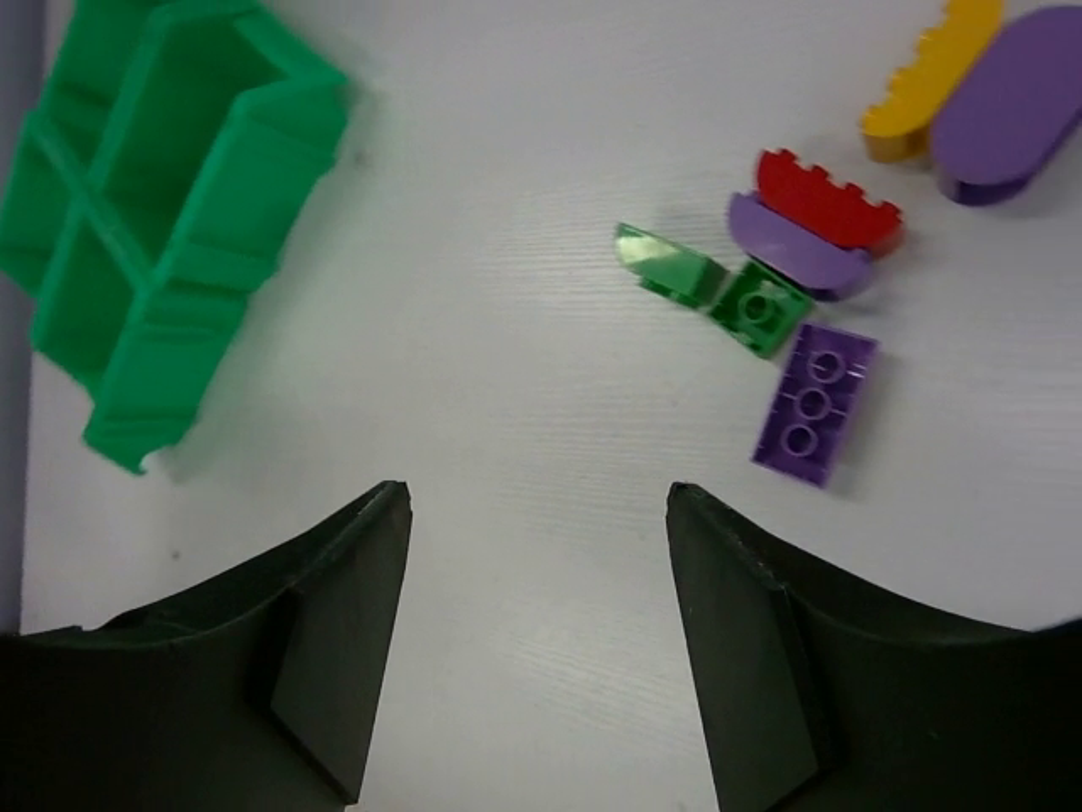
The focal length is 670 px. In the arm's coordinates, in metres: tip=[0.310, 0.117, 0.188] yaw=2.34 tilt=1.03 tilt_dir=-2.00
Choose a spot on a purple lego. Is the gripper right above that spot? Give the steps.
Purple lego: pixel (824, 373)
Where the gripper would land: (754, 470)
Error right in the picture ≈ 0.034 m
Error up in the picture ≈ 0.041 m
Picture right, in the arm's axes = (cos(yaw), sin(yaw)) = (cos(2.34), sin(2.34)) = (-0.696, 0.718)
Picture up, in the arm's axes = (-sin(yaw), cos(yaw)) = (-0.718, -0.696)
Move = error right × picture right + error up × picture up = 0.034 × (-0.696, 0.718) + 0.041 × (-0.718, -0.696) = (-0.053, -0.004) m
Target = tip + move = (0.310, 0.117) + (-0.053, -0.004) = (0.257, 0.113) m
Length of the move = √((-0.053)² + (-0.004)²) = 0.053 m
Lined up (within 0.02 m)? 0.053 ≥ 0.02, so no
